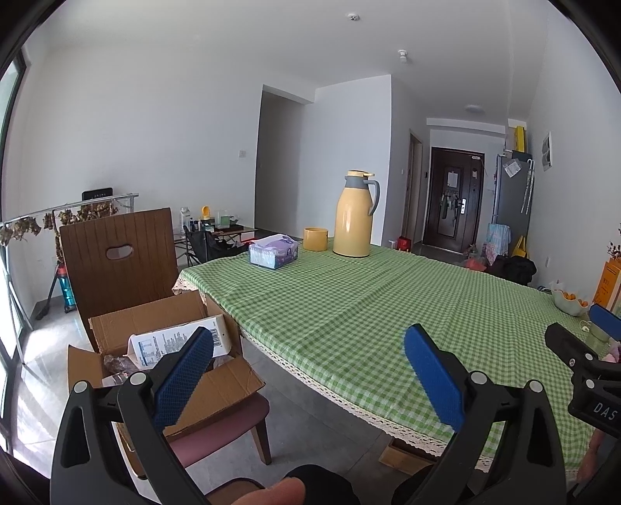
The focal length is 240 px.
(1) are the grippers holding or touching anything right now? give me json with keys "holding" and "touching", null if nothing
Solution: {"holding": null, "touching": null}
(2) Tell me by how much the spot at pixel <183, 128> is farther from the camera than the spot at pixel <124, 306>.
Solution: Roughly 4.9 feet farther from the camera.
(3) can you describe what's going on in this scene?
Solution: it's a room with white walls and a grey floor, seen from behind some black gripper arms with blue pads. a big table with a cloth over it takes up much of the view, and an open cardboard box sits on a chair beside it. a dark front door is visible at the far end.
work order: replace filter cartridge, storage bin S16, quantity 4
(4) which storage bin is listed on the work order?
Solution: the work order lists storage bin S16.
(5) What is the Euclidean distance between the spot at pixel <419, 92> and the green checked counter @ <369, 310>?
Solution: Around 12.7 feet.
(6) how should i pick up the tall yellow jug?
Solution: grip it firmly by the grey handle and keep it upright in case there's hot liquid inside.
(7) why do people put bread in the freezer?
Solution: freezing slows down mold and staling, so the bread keeps for longer.
